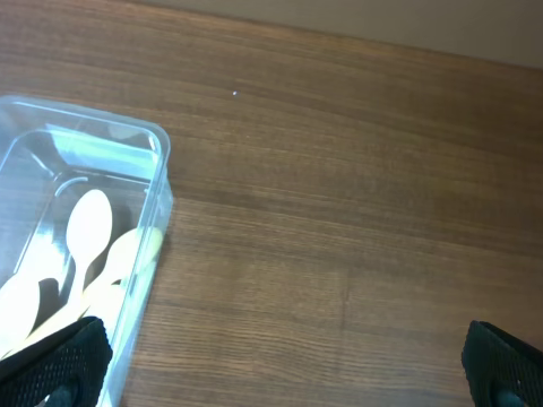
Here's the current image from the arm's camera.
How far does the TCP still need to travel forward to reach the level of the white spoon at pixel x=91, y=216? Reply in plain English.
Counting only the direction the gripper points, the white spoon at pixel x=91, y=216 is ahead of the jaw tips by 0.209 m.
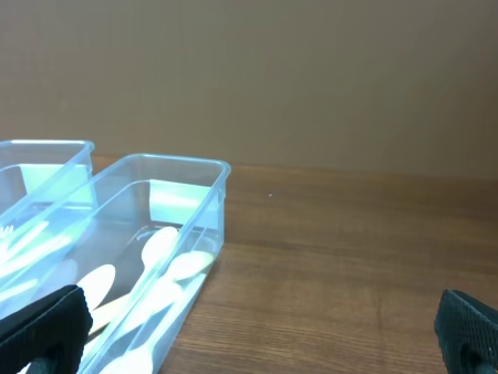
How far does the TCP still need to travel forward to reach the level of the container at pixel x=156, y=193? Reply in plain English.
Counting only the direction the gripper points, the container at pixel x=156, y=193 is ahead of the jaw tips by 0.319 m.
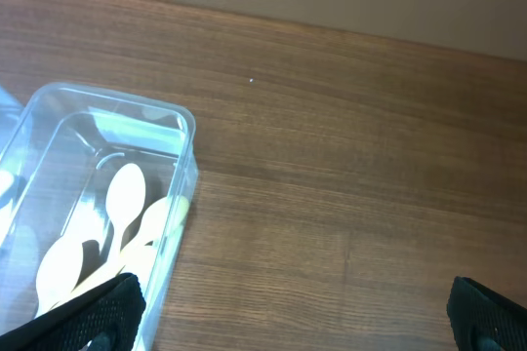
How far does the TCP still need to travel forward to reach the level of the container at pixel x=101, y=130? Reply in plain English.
Counting only the direction the gripper points, the container at pixel x=101, y=130 is ahead of the jaw tips by 0.232 m.
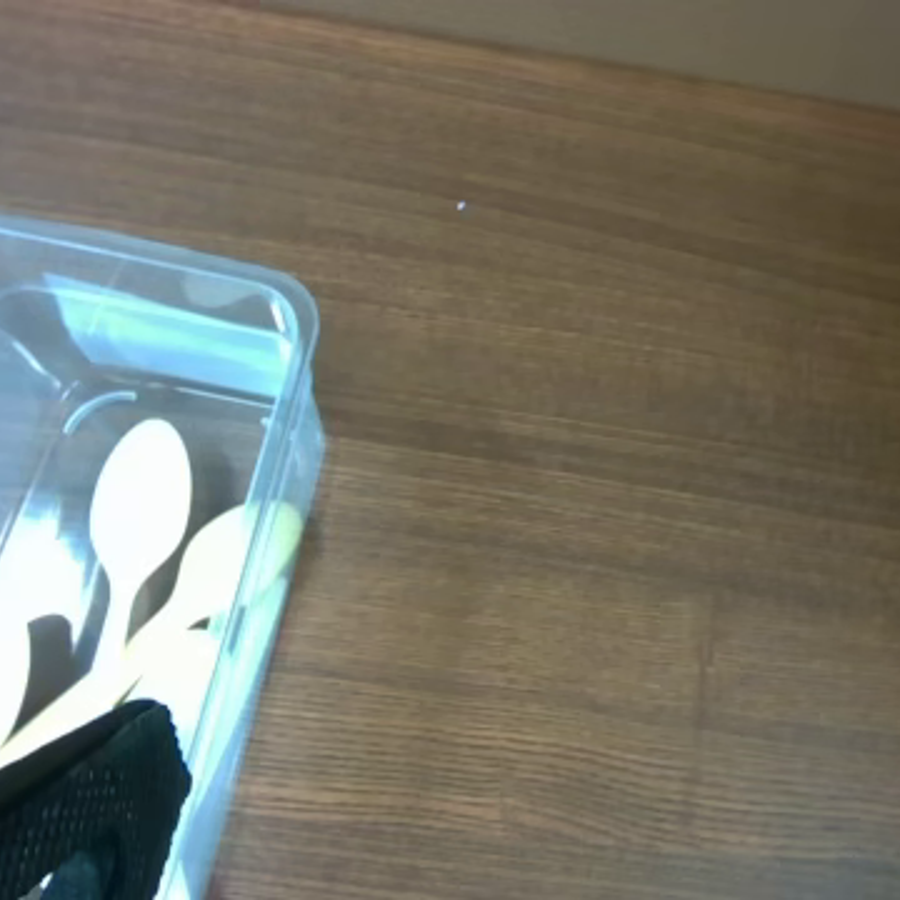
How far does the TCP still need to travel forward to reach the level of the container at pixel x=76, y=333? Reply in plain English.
Counting only the direction the gripper points, the container at pixel x=76, y=333 is ahead of the jaw tips by 0.231 m.
